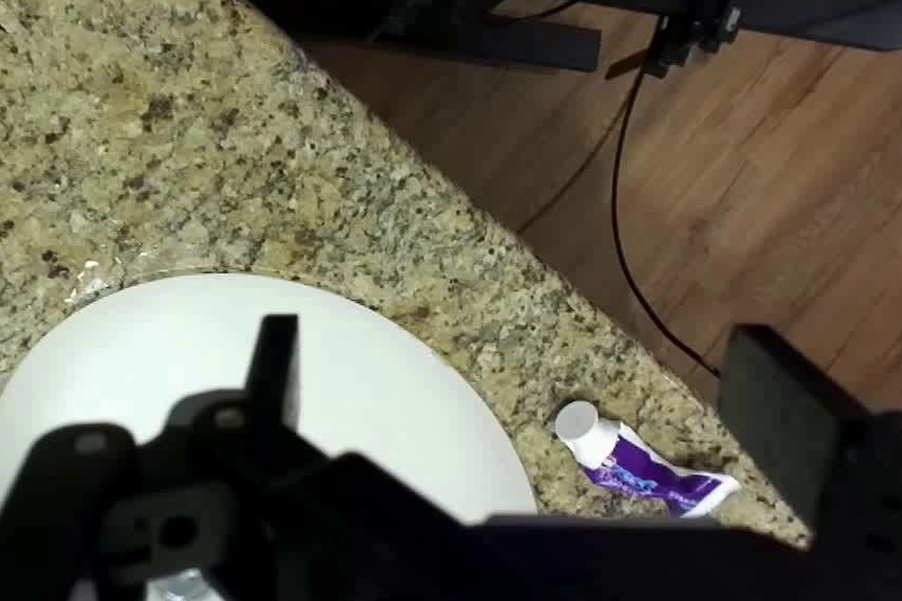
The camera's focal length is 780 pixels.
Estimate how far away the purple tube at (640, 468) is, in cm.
58.9
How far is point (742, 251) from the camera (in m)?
1.522
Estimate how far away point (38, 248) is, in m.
0.502
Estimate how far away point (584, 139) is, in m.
1.433
